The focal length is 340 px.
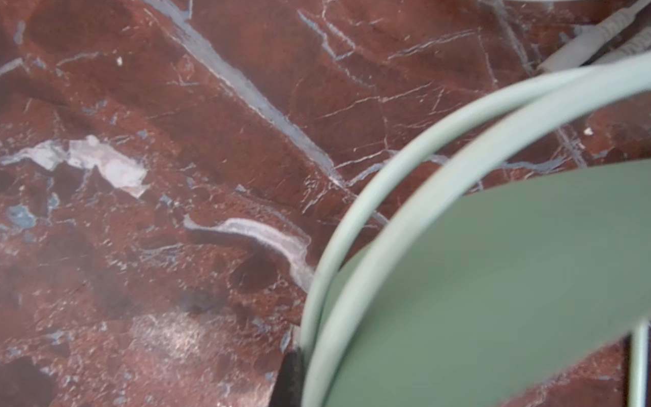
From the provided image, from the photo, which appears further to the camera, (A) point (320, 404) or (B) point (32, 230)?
(B) point (32, 230)

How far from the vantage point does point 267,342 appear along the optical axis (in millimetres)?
128

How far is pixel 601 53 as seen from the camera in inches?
4.85

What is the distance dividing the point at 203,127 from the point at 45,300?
83 mm

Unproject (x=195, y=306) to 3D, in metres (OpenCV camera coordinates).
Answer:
(-0.048, 0.035, 0.127)

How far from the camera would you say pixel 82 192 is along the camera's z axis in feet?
0.406

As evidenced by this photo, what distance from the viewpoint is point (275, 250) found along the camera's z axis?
0.416 feet

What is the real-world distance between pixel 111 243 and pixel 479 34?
0.155 meters

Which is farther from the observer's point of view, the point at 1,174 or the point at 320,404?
the point at 1,174

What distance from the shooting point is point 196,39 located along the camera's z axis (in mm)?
123

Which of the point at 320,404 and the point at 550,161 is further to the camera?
the point at 550,161

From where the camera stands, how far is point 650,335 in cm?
13.2

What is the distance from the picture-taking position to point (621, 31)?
12.3cm

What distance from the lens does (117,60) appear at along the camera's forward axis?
0.122m

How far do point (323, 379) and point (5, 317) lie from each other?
0.129 metres

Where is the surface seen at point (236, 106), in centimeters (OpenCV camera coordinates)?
(-3.3, -3.4, 12.4)

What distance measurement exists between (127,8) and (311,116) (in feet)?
0.259

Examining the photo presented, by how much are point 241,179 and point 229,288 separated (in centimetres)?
3.8

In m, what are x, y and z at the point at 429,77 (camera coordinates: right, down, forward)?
(0.038, -0.044, 0.126)

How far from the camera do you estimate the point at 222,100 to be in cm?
12.4
